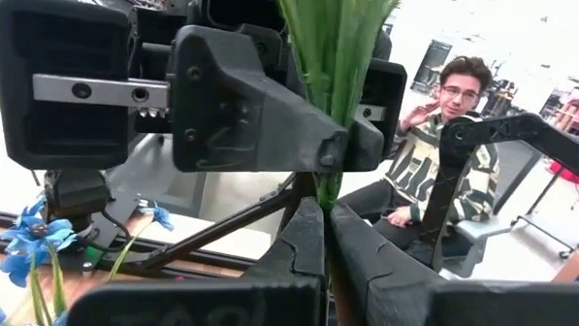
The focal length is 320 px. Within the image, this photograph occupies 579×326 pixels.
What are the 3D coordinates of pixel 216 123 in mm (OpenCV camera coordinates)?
(-30, -16, 132)

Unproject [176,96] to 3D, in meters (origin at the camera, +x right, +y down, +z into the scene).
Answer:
(-0.044, -0.026, 0.125)

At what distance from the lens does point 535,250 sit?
9.759 feet

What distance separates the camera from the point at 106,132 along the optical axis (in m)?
0.14

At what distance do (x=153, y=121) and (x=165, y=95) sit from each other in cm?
1.7

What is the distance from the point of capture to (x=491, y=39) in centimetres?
407.9

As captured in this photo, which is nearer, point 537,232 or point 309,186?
point 309,186

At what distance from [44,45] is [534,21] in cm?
521.4

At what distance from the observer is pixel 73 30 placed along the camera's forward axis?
11.7cm

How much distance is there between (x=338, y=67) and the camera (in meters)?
0.09

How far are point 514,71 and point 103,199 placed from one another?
4946mm

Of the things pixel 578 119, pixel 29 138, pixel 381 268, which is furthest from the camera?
pixel 578 119

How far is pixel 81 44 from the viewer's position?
0.394ft

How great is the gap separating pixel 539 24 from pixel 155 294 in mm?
5241

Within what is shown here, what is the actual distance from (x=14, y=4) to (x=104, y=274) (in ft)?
1.77

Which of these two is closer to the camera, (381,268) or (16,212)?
(381,268)

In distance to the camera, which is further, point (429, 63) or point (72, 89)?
point (429, 63)

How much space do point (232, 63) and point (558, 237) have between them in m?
4.21

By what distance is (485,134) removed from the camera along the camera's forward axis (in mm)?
468

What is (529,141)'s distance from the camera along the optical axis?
1.445 ft

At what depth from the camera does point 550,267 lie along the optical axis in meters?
2.79

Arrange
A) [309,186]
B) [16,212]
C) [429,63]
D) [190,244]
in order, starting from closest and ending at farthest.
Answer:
1. [309,186]
2. [190,244]
3. [16,212]
4. [429,63]

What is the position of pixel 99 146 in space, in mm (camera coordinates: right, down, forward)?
(-80, -7, 134)
